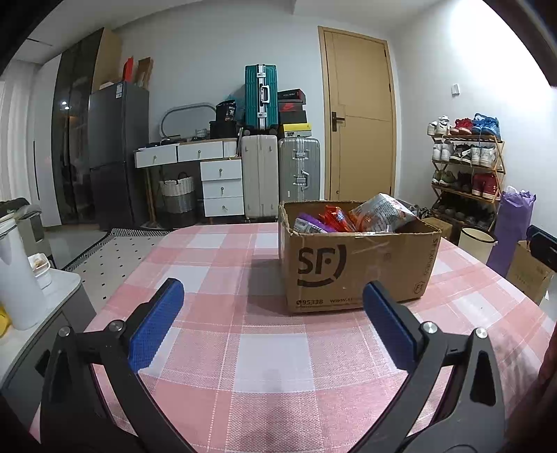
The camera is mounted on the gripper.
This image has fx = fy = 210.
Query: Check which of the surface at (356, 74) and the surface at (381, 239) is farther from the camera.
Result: The surface at (356, 74)
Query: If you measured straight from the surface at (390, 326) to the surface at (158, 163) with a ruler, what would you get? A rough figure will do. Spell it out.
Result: One hundred ninety-three centimetres
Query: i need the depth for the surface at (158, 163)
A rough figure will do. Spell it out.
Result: One hundred sixty-one centimetres
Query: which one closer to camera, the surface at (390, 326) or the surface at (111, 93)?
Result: The surface at (390, 326)
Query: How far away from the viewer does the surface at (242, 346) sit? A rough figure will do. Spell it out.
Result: Nineteen centimetres
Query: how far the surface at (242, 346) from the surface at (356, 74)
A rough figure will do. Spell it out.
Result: Two hundred seventy-nine centimetres
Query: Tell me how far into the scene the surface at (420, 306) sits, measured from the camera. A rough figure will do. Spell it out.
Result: Twenty-one centimetres
